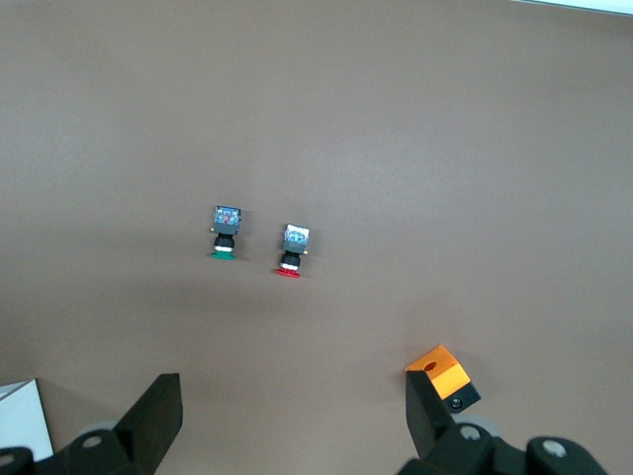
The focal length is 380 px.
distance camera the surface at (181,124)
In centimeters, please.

57.7 cm.

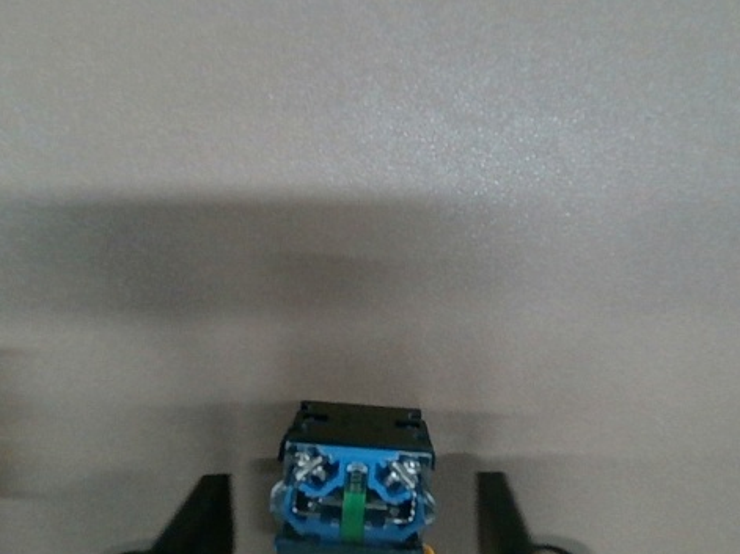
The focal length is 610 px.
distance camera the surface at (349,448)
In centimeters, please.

13.8 cm.

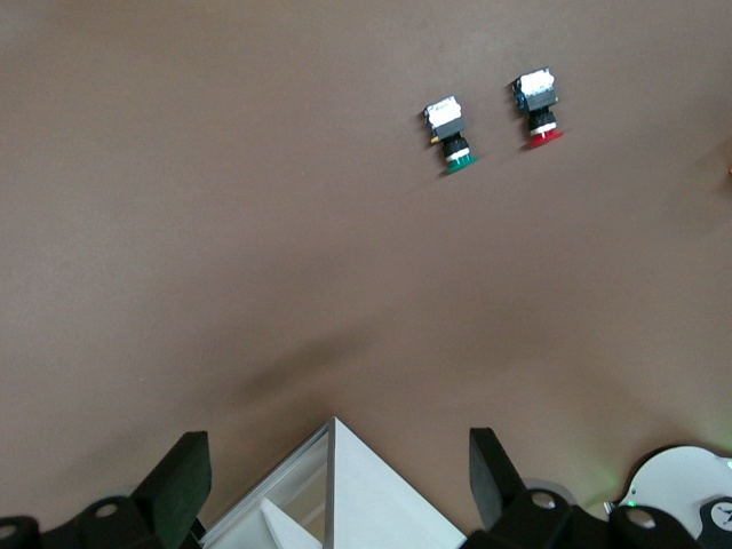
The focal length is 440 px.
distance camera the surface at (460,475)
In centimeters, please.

63.4 cm.

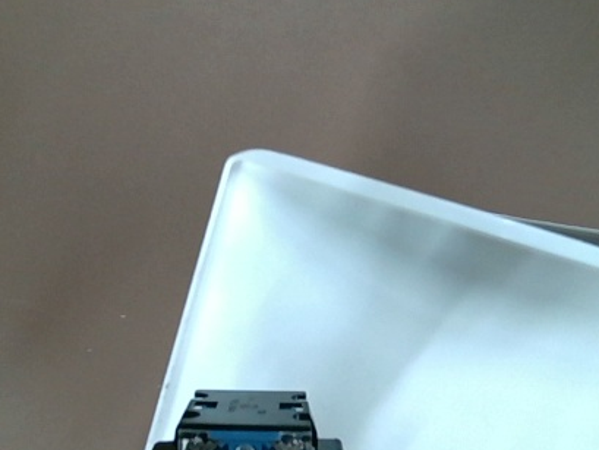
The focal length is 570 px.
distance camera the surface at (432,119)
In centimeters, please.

41.3 cm.

